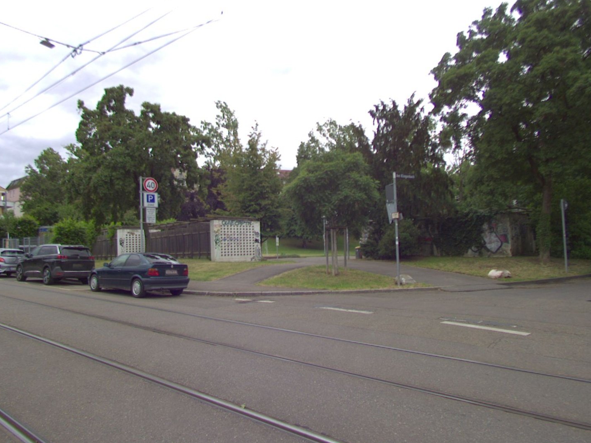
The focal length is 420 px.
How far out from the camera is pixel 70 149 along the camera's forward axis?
7335 cm

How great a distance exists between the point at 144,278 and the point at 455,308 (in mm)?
8605

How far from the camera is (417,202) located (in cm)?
2329

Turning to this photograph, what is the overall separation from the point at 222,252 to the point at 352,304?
15096 mm

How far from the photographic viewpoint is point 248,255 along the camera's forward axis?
26563mm

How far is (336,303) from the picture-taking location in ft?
38.4

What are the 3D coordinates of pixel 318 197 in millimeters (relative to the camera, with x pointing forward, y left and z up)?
(15507, -821, 848)

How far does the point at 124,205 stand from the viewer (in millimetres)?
21397

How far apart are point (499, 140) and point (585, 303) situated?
998 cm

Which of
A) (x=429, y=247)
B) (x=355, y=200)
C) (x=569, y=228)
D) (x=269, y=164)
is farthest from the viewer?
(x=269, y=164)

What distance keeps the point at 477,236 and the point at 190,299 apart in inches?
665

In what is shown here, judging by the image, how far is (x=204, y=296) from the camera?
13.7 m

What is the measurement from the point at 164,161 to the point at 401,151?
13499 mm

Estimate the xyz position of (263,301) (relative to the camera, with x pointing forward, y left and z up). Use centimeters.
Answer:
(1288, 102, -242)

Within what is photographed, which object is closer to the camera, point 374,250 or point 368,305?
point 368,305

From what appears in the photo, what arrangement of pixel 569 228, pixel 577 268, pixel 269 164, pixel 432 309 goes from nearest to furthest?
pixel 432 309, pixel 577 268, pixel 569 228, pixel 269 164

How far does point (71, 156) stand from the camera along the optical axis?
242 feet

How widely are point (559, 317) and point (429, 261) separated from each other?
46.6ft

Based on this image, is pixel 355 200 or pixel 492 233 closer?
pixel 355 200

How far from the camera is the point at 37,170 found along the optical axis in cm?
6832

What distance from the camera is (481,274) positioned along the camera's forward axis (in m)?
17.6

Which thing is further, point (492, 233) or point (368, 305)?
point (492, 233)

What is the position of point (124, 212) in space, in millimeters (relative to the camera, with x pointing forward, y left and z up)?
(21069, 8917, 467)
